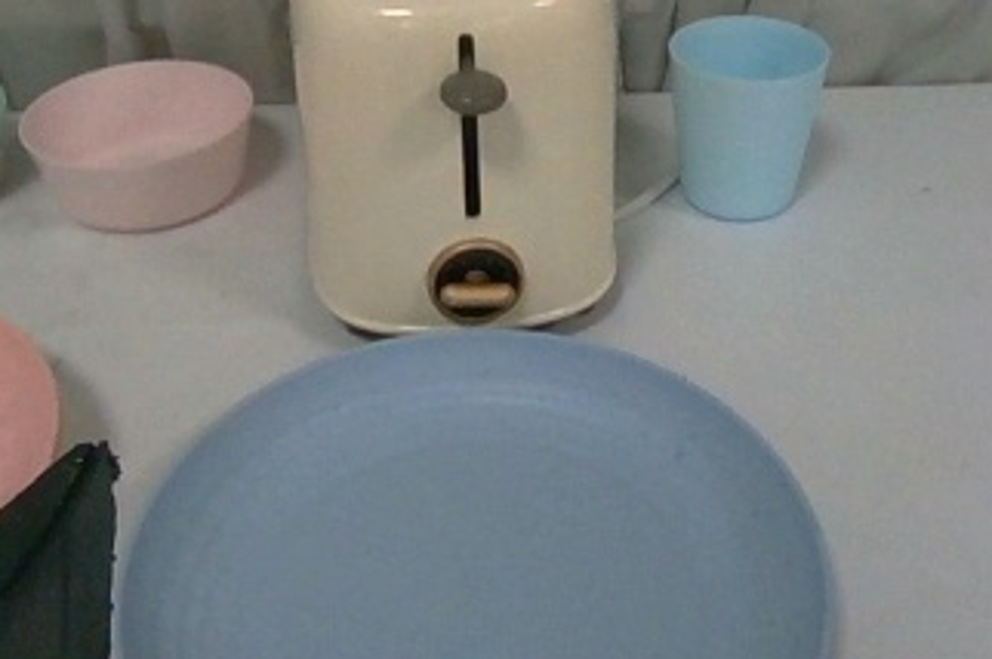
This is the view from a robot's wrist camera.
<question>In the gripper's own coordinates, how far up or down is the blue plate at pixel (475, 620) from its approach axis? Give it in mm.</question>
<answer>down 257 mm</answer>
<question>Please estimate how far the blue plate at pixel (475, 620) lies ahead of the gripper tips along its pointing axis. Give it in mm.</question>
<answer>198 mm</answer>
